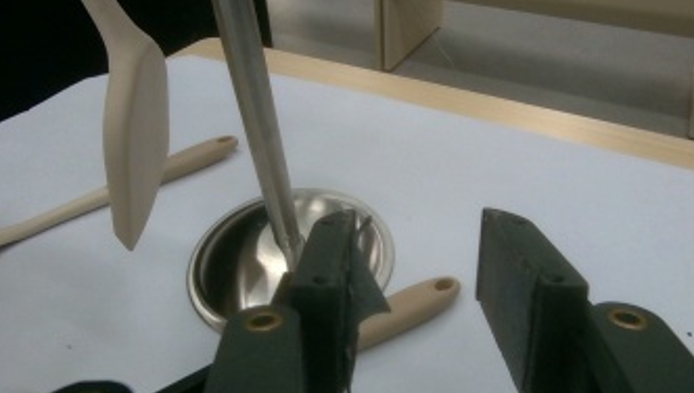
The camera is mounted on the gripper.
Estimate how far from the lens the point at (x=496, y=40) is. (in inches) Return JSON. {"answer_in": 76.1}
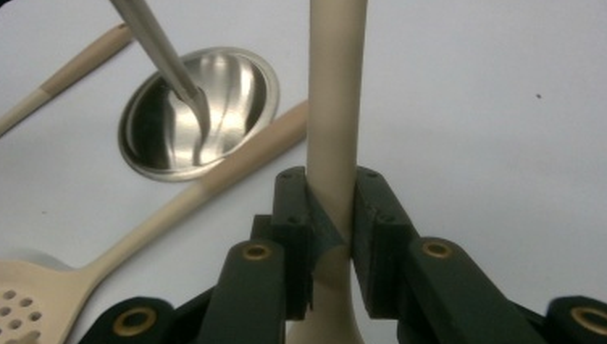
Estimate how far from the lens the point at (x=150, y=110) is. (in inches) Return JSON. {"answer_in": 12.0}
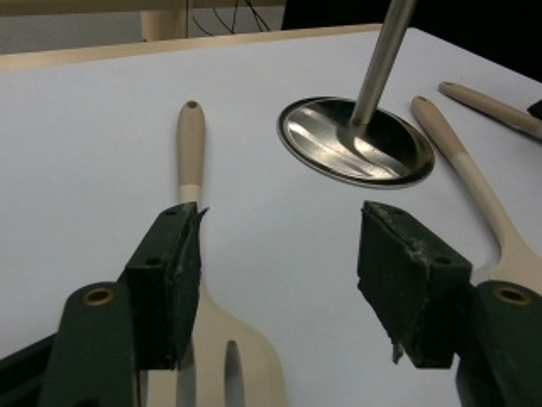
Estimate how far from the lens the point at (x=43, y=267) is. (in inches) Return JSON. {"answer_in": 7.1}
